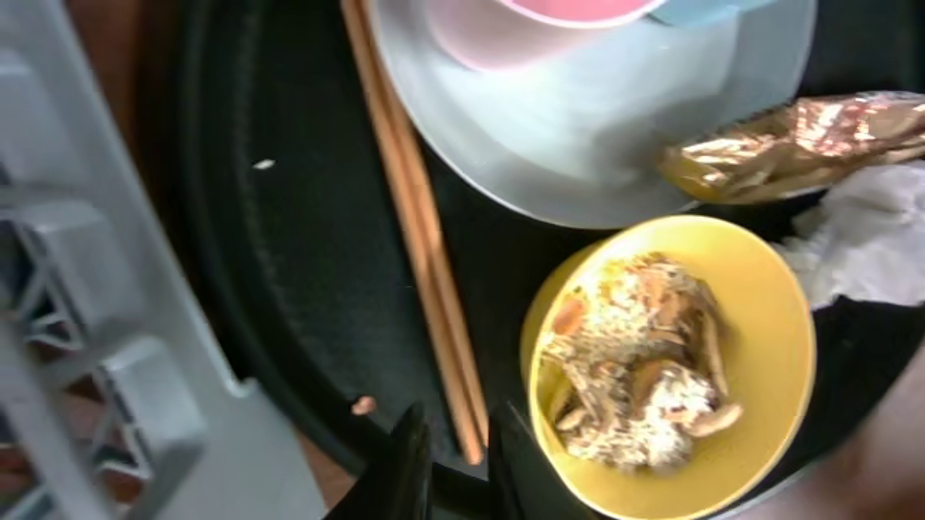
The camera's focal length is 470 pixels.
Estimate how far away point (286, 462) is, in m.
0.18
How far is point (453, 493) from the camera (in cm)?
20.9
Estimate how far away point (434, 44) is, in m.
0.19
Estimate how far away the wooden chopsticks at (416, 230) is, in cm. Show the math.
True size ≈ 1.7 cm
Endpoints: (402, 234), (440, 224)
Size in the image = √((440 − 402)² + (234 − 224)²) = 39 px
Distance = focal length × true size / size in the image = 470 × 1.7 / 39 = 20.5 cm
